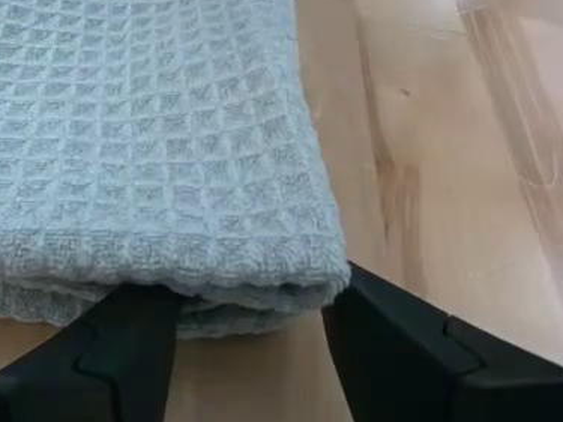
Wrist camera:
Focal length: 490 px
deeper object, the surface at 53,26 vs the surface at 53,310 ... surface at 53,26
depth of the surface at 273,140 (m) ... 0.103
real distance the surface at 53,26 to the surface at 273,140 (m) ... 0.080
the surface at 167,386 z-depth (m) ... 0.091
line length the surface at 167,386 to the surface at 299,404 (m) ... 0.030
estimated 3D distance, the surface at 401,307 to the surface at 42,123 (m) ... 0.087
depth reading for the surface at 299,404 (m) ... 0.106
